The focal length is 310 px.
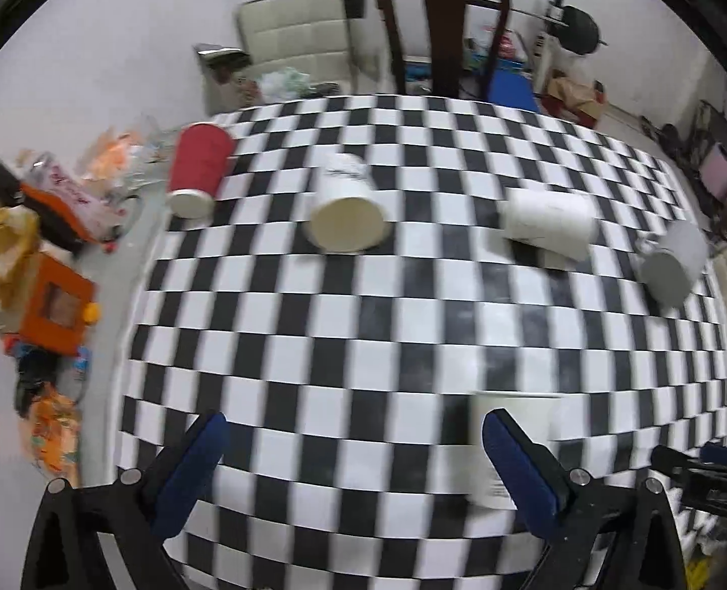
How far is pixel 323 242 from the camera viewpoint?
0.33 metres

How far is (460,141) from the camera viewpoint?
0.42 metres

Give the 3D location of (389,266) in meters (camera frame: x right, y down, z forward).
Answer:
(0.029, -0.032, 0.341)

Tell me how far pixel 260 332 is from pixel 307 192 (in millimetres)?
195

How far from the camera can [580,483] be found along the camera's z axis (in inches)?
2.35

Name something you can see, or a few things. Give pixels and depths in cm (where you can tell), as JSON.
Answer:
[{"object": "red cup", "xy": [197, 168], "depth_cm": 35.4}, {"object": "cream chair", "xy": [296, 34]}, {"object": "dark wooden chair", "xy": [445, 34]}, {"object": "checkered table", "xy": [351, 332], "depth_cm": 31.6}, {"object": "grey cup", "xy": [674, 263]}, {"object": "white cup", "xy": [346, 205], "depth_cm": 29.6}]

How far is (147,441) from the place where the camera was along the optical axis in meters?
0.28

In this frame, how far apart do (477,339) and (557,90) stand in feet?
7.01

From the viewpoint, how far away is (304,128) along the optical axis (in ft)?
1.49

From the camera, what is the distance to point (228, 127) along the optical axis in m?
0.48

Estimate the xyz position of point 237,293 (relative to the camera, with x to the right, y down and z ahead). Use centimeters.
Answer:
(-14.7, -0.3, 34.3)

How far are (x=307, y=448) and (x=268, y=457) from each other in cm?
4.2

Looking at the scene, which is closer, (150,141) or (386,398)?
(386,398)

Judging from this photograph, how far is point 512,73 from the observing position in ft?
4.47

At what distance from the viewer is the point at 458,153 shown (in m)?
0.41

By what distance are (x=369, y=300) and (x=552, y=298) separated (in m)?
0.21

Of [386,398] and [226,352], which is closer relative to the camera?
[386,398]

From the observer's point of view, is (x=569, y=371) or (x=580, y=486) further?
(x=569, y=371)
